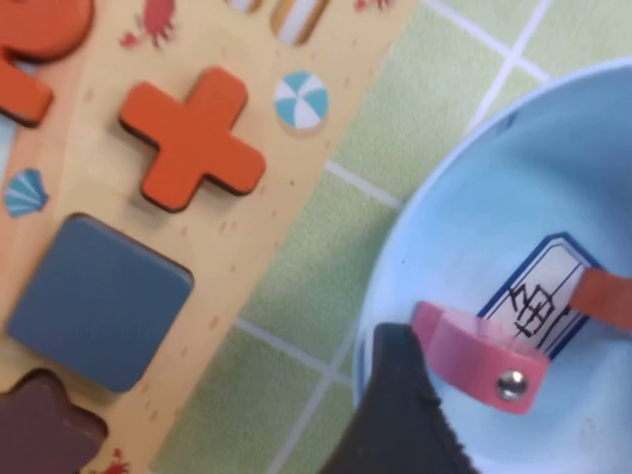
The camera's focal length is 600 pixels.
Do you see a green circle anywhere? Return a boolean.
False
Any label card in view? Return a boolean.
True
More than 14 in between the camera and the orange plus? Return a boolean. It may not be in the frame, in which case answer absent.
False
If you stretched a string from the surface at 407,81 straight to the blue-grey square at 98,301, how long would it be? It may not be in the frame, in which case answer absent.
~4.0 in
